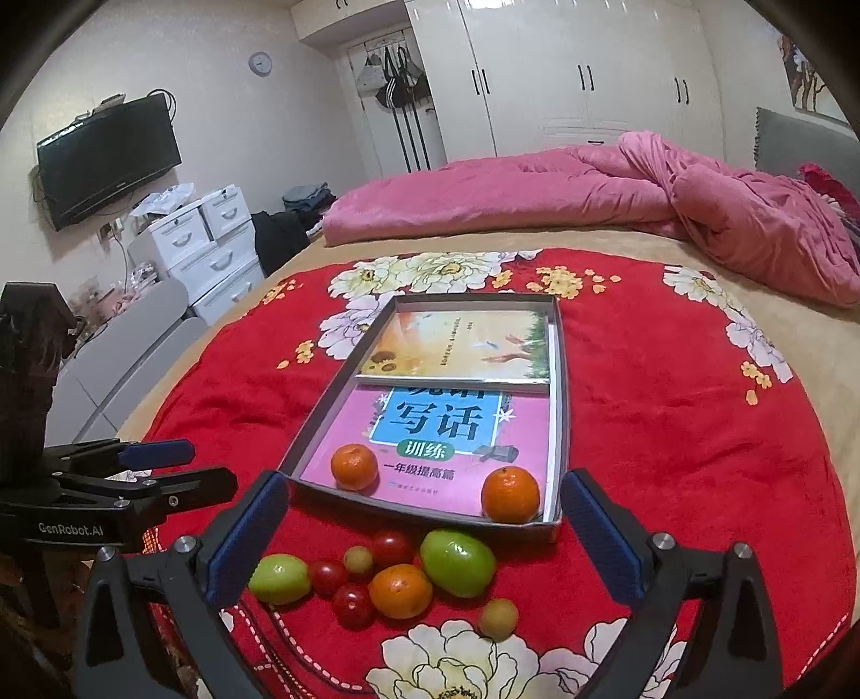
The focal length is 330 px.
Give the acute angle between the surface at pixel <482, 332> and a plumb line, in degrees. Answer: 88 degrees
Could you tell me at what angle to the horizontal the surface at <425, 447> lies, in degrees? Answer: 2 degrees
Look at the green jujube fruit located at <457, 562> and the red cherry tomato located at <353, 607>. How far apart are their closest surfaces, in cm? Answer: 4.3 cm
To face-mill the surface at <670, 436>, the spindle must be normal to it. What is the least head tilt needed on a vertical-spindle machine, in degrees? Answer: 0 degrees
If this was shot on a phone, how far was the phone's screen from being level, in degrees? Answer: 52 degrees
